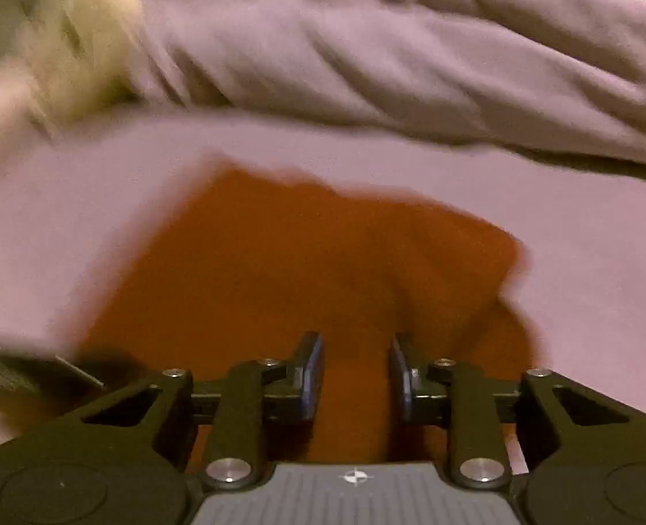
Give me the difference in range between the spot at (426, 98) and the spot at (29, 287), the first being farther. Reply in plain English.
About 2.6 in.
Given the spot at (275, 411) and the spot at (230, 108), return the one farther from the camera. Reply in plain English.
The spot at (230, 108) is farther.
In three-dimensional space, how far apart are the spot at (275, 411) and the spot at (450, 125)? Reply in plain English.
I get 14.0 in.
